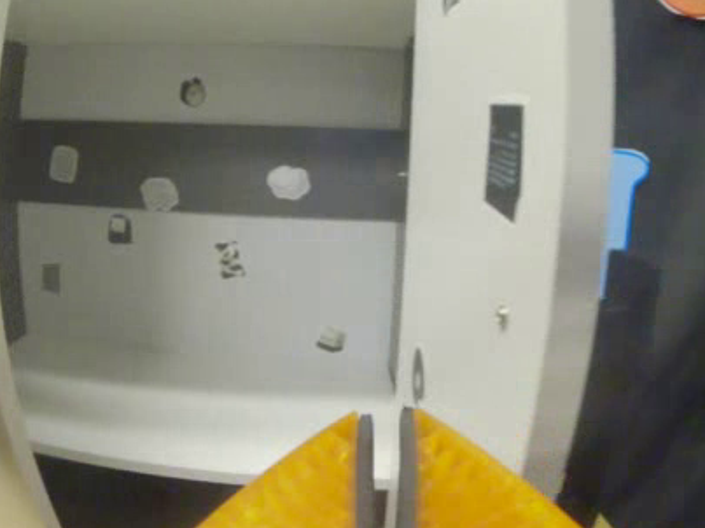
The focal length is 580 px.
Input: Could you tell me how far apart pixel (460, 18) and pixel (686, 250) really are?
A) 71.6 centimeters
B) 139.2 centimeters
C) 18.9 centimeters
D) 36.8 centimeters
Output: A
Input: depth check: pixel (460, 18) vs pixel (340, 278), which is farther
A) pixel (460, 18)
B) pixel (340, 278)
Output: B
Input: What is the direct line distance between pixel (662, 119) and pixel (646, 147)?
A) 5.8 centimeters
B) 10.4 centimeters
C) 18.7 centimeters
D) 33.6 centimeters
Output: A
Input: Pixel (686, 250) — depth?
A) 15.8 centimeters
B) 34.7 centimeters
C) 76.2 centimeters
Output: C
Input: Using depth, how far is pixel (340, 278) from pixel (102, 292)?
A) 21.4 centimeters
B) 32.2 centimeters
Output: B
